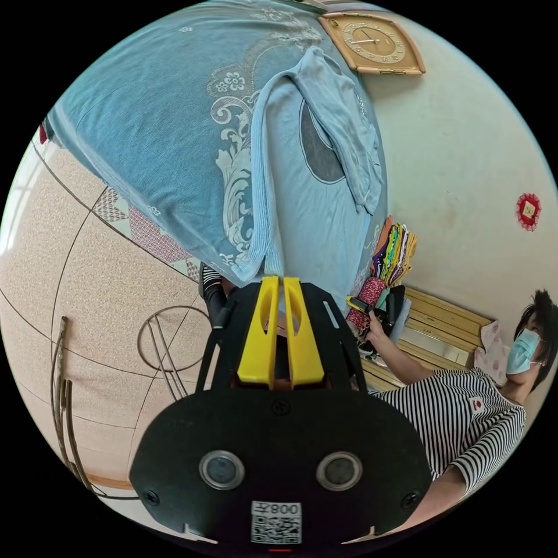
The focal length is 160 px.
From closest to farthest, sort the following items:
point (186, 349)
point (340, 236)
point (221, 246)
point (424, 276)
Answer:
point (221, 246)
point (340, 236)
point (186, 349)
point (424, 276)

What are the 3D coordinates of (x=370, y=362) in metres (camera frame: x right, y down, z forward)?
(1.425, 1.294, 2.170)

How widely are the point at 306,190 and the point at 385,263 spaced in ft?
4.145

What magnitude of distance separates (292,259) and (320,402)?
46.1 centimetres

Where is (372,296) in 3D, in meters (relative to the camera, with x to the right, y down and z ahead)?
(0.770, 0.120, 1.235)

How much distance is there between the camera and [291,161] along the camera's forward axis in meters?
0.356

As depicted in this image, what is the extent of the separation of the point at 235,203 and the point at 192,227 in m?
0.100

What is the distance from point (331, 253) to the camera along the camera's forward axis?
2.238ft

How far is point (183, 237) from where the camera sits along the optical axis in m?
0.347

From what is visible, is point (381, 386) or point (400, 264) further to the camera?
point (381, 386)

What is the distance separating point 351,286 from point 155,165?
1171 mm

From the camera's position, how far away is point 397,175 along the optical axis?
1016 millimetres

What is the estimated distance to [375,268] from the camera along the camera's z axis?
1406mm

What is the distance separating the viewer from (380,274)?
1.434m

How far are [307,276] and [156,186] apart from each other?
1.726 ft

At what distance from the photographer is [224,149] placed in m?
0.233

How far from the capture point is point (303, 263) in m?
0.550

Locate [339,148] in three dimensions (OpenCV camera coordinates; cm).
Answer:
(21.2, -48.3, 44.7)

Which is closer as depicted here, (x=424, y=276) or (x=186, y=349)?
(x=186, y=349)

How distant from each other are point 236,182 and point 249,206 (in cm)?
5.9

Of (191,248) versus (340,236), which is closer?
(191,248)

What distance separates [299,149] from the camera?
35.8 centimetres

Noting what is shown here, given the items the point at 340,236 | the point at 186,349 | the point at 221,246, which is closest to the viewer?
the point at 221,246
